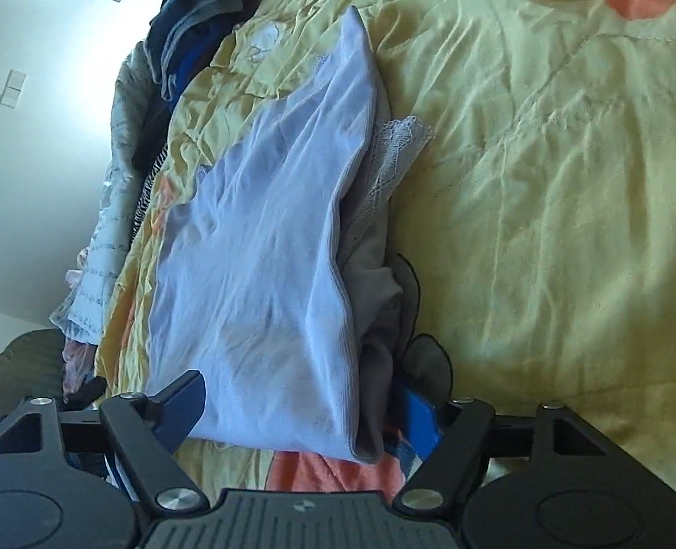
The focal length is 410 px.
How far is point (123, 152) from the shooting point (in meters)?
0.891

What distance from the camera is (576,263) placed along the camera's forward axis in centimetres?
10.9

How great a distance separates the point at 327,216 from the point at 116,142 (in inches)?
37.83

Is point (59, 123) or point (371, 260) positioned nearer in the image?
point (371, 260)

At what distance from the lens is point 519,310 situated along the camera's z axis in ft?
0.396

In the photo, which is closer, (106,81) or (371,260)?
(371,260)

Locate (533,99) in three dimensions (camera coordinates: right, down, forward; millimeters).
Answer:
(73, -64, 131)

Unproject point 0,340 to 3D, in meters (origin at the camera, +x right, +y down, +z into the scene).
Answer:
(-1.797, 0.351, 1.667)

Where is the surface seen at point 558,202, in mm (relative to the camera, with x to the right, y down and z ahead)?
(71, -23, 118)

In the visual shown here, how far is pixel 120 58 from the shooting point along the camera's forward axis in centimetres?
158.3

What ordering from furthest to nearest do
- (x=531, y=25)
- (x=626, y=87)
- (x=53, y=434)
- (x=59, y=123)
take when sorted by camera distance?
(x=59, y=123) > (x=531, y=25) > (x=626, y=87) > (x=53, y=434)

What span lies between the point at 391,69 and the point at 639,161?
14.9cm

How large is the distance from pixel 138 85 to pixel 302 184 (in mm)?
996

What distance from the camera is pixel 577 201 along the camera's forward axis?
11.2cm

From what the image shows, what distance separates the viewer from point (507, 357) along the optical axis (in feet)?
0.391

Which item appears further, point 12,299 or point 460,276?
point 12,299

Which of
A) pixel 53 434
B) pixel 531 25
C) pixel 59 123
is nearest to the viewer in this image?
pixel 53 434

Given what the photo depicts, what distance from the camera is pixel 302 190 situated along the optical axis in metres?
0.185

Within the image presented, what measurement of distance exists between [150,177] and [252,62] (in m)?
0.548

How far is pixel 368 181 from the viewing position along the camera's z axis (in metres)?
0.177

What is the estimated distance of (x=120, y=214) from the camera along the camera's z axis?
869mm

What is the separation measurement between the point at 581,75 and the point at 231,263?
21.3cm

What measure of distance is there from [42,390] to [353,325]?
1974mm
